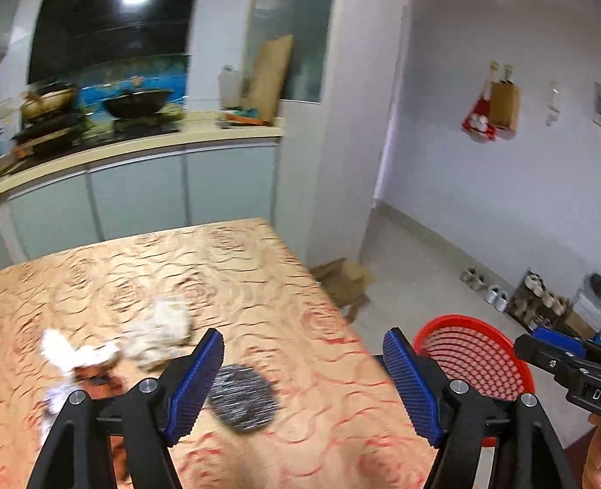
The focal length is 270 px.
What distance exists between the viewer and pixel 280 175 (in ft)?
3.557

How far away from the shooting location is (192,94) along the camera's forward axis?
118.9 centimetres

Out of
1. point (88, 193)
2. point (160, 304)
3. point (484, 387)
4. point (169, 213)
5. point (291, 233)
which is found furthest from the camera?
point (291, 233)

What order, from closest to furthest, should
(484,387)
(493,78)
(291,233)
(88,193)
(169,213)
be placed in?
(484,387) → (88,193) → (169,213) → (291,233) → (493,78)

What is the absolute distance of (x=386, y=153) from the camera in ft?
7.435

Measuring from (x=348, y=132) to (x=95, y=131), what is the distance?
1.211 meters

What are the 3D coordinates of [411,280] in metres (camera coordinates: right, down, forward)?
(0.690, 0.215, 1.542)

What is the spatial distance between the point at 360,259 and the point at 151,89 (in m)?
1.486

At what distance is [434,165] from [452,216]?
424 mm

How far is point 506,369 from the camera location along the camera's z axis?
281 mm

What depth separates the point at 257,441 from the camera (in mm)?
174

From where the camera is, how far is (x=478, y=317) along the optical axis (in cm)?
129.4

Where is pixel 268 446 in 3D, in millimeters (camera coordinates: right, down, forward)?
(-27, 163, 171)

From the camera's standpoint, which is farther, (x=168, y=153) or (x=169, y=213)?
(x=169, y=213)

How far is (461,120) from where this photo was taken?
1.559m

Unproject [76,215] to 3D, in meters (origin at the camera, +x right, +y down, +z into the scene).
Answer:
(-0.787, -0.123, 0.694)

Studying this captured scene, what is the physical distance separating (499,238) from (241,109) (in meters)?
1.847

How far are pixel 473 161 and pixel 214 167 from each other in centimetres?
172.6

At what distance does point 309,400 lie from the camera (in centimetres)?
21.4

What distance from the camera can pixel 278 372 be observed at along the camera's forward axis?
9.39 inches

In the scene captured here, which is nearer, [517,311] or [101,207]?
[101,207]

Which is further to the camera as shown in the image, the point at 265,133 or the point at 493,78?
the point at 493,78

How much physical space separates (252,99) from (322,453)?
1.237 meters
